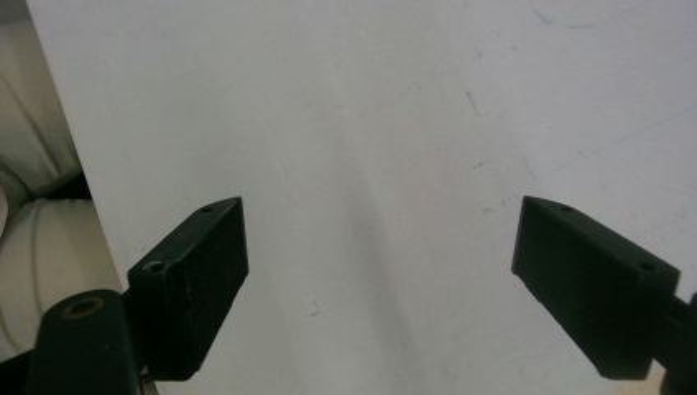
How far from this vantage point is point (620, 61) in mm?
220

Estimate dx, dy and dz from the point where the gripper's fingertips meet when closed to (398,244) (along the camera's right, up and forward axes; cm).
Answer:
(2.1, -2.1, 9.6)

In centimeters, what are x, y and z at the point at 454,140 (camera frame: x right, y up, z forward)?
(6.4, 3.4, 21.5)

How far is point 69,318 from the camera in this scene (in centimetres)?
6.1

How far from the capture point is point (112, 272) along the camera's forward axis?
33.0cm

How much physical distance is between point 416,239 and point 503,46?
0.133m

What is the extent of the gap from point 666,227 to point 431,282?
0.462 ft

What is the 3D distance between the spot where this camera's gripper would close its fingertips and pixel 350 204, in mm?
99

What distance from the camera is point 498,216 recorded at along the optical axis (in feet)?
0.686

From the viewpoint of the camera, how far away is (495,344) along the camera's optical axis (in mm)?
200

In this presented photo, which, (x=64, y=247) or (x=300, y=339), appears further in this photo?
(x=64, y=247)

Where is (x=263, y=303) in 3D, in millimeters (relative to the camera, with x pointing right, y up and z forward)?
(-48, -61, 205)

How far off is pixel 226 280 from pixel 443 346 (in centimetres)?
15.3

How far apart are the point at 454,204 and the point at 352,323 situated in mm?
90

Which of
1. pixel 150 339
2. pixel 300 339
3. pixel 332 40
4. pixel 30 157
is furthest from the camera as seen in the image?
pixel 30 157

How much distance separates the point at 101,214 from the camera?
0.702 ft

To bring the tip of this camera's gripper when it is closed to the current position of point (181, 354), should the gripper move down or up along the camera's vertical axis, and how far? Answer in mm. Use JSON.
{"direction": "down", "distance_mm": 25}

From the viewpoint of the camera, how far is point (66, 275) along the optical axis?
32.5 centimetres

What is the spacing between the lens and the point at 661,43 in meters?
0.221

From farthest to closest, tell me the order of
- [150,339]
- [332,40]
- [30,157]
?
[30,157]
[332,40]
[150,339]

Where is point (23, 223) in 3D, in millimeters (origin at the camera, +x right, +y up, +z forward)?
(-319, -26, 349)

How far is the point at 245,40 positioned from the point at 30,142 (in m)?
0.312

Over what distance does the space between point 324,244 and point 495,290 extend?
0.333 ft

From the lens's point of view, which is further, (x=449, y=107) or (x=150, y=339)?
(x=449, y=107)

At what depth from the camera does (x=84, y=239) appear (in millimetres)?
342

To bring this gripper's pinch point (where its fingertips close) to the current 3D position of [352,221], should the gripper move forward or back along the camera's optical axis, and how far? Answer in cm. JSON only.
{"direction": "forward", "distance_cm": 9.8}
